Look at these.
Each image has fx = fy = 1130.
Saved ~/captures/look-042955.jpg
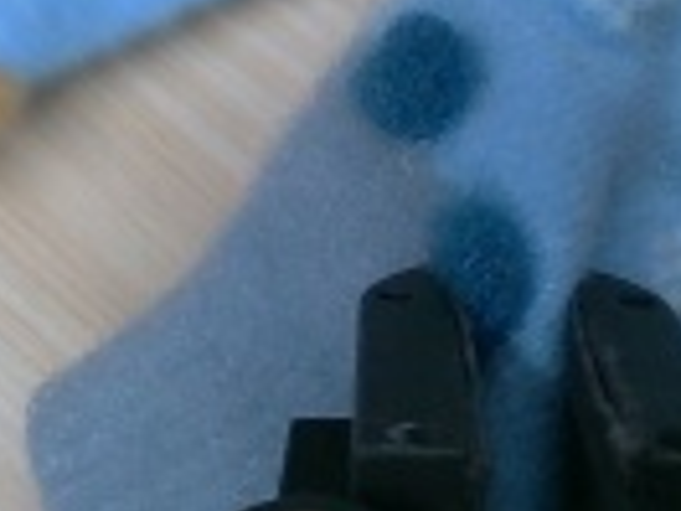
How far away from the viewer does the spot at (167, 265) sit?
Roughly 16.8 cm.
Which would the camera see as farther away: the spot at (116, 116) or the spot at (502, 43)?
The spot at (116, 116).
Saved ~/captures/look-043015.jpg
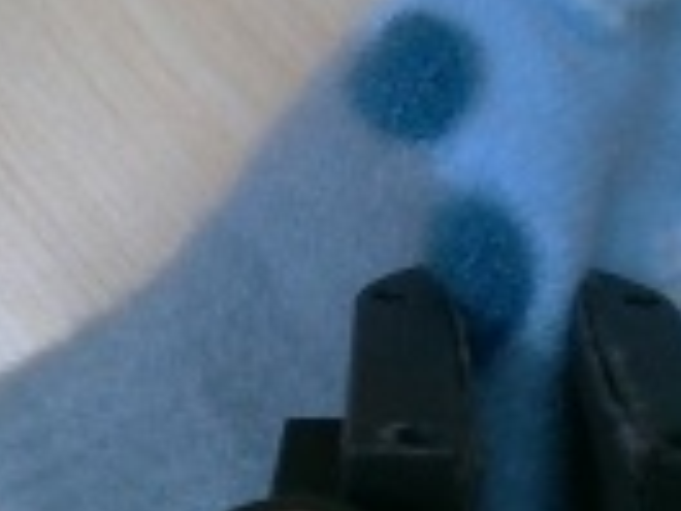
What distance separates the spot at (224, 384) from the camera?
Roughly 9.5 cm.
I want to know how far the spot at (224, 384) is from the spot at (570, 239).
Roughly 3.1 cm.
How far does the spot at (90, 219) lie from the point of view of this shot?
Roughly 14.9 cm.
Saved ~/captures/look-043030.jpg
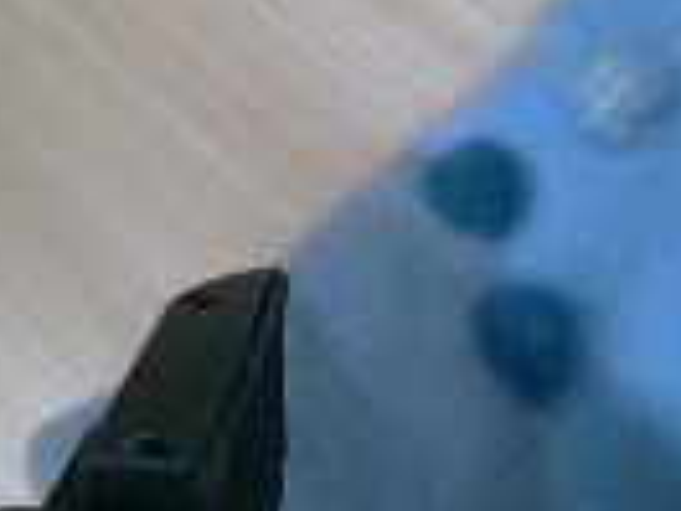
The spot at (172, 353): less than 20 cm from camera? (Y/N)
Y.
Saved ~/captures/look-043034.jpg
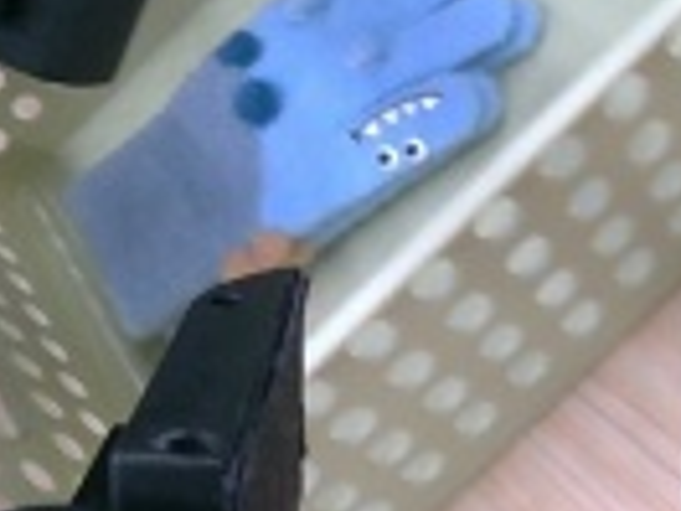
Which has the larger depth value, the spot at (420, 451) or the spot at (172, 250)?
The spot at (172, 250).
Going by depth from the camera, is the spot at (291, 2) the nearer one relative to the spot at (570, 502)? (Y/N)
N.
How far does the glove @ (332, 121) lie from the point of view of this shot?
Roughly 29.0 cm.
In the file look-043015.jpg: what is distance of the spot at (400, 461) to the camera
Roughly 6.5 cm.
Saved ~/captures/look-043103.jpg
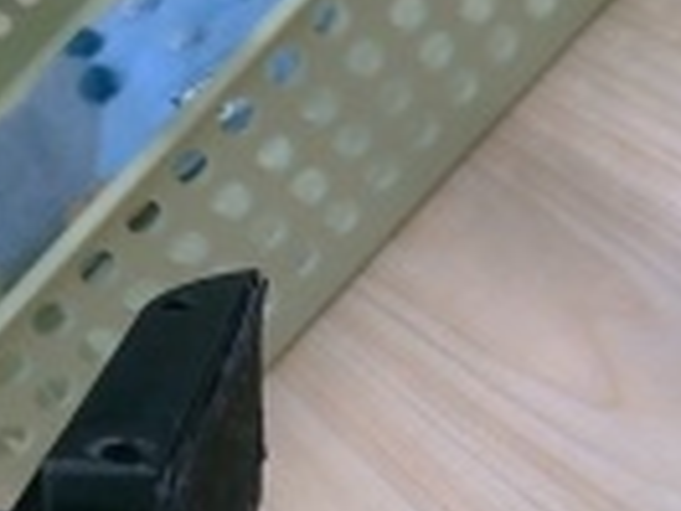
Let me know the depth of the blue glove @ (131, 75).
Roughly 35.7 cm.
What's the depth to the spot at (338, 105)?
Roughly 26.4 cm.
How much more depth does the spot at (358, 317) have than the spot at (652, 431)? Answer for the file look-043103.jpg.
Roughly 5.7 cm.
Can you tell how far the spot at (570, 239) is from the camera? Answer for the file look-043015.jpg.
Roughly 8.5 cm.
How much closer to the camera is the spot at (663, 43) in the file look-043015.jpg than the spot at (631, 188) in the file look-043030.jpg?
5.0 cm.
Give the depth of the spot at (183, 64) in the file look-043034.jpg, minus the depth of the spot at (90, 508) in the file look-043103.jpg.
29.8 cm.
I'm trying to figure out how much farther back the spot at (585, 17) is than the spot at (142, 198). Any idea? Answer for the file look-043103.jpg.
Roughly 5.7 cm.
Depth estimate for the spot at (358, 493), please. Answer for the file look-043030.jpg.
Roughly 12.7 cm.
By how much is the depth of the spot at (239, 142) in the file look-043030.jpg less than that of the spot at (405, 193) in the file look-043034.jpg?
11.9 cm.
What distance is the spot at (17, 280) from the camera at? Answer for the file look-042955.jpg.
Roughly 16.8 cm.
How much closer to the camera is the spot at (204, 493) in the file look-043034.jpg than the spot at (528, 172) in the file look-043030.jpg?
7.6 cm.
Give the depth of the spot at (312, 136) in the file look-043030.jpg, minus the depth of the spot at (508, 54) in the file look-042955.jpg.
8.1 cm.
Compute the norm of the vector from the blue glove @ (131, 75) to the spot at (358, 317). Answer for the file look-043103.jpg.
Roughly 11.7 cm.
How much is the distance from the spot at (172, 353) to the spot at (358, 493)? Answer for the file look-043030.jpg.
Roughly 4.5 cm.
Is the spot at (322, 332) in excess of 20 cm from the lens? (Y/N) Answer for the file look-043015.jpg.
N.
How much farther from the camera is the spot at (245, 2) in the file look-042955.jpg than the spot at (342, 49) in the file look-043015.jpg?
2.9 cm.
